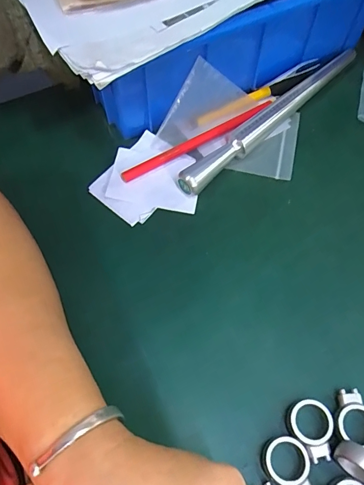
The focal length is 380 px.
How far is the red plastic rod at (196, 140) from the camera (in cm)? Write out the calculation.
Edge pixels: (121, 178), (272, 103)
True size ≈ 14.6 cm
Size in the image = √((272 − 121)² + (178 − 103)²) = 169 px
Depth = focal length × true size / size in the image = 380 × 14.6 / 169 = 32.8 cm
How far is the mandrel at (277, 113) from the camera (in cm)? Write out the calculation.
Edge pixels: (181, 189), (355, 51)
True size ≈ 20.0 cm
Size in the image = √((355 − 181)² + (189 − 51)²) = 222 px
Depth = focal length × true size / size in the image = 380 × 20.0 / 222 = 34.2 cm
